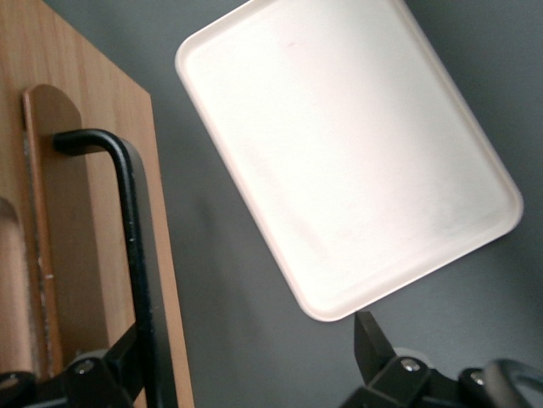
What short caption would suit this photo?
Pale tray beside a wooden object
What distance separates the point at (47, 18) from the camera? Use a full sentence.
The scene depth at the point at (47, 18) is 167 mm.
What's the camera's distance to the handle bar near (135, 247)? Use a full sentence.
The handle bar near (135, 247) appears at a camera distance of 127 mm.
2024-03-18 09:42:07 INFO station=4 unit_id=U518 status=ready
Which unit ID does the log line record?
The log line records unit ID U518.
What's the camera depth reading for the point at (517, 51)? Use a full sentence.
The estimated depth of the point at (517, 51) from the camera is 372 mm.
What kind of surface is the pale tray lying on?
A plain grey surface
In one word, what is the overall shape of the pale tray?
Rectangular
